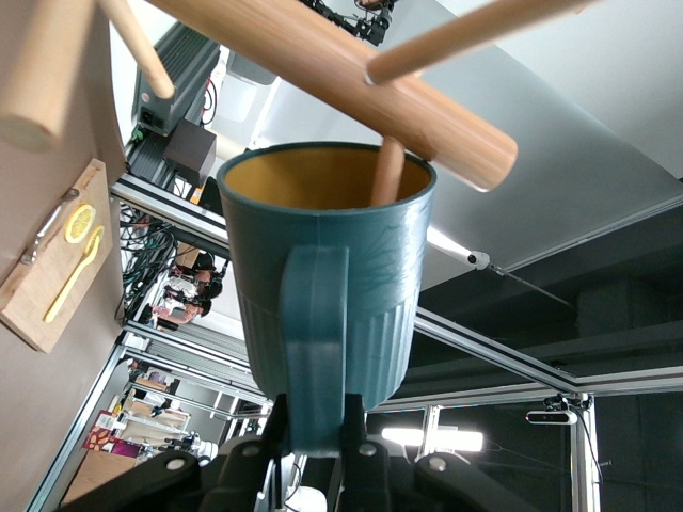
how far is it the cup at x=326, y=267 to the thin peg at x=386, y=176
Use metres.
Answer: 0.061
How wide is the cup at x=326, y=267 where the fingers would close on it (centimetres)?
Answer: 6.0
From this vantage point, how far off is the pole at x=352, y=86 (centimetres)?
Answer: 14.4
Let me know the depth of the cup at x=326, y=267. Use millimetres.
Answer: 112
